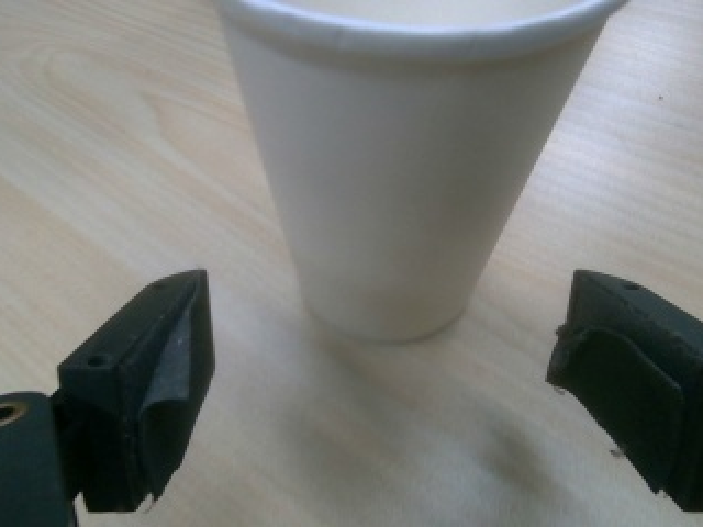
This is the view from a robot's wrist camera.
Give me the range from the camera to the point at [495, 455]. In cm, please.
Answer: 13.3 centimeters
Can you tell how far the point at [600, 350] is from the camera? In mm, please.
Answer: 86 millimeters
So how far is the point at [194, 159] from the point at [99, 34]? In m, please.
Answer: 0.134 meters
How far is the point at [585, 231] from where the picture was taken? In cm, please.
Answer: 17.9 centimeters
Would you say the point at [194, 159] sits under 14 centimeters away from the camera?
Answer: Nope
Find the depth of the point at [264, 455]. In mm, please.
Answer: 135 millimeters
